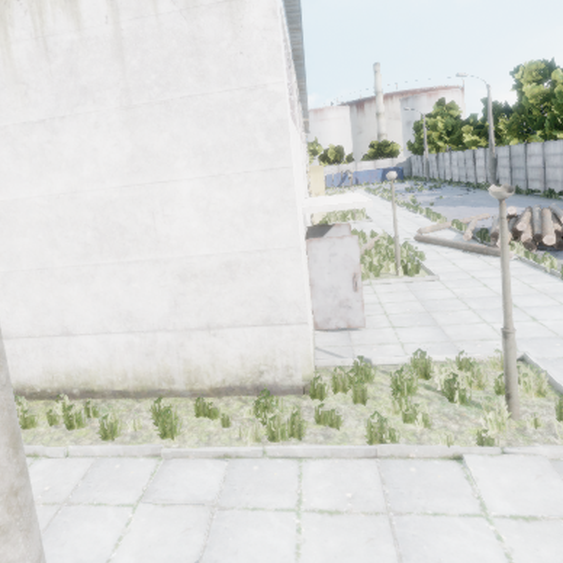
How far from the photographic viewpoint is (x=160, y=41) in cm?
714

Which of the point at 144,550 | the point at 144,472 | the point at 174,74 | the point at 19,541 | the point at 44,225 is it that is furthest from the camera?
the point at 44,225

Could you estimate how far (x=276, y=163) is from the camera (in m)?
7.54

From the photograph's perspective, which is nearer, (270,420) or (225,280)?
(270,420)

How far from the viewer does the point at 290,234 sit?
7808 millimetres

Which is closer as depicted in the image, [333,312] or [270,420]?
[270,420]

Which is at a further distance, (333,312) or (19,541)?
(333,312)

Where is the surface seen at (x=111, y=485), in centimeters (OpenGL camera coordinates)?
(-233, -272, -633)

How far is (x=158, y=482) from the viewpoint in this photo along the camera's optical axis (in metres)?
6.29

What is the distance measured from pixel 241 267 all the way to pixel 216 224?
86cm

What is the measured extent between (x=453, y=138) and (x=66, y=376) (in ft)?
206

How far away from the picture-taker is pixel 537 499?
580 centimetres

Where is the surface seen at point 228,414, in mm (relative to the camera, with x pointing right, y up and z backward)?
(-933, -2178, -7986)

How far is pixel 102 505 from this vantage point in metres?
5.96

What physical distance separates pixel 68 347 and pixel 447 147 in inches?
2682

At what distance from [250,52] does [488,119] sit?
39.4 m

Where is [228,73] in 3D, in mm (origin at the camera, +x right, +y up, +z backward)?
(-875, 3412, -7218)

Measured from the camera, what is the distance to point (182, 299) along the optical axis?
821 centimetres

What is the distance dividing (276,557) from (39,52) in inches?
324

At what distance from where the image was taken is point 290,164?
7.53 m

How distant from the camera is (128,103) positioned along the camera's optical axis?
7.42 meters

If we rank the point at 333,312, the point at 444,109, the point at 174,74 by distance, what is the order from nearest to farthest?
1. the point at 174,74
2. the point at 333,312
3. the point at 444,109

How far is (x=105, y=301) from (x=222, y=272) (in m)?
2.30
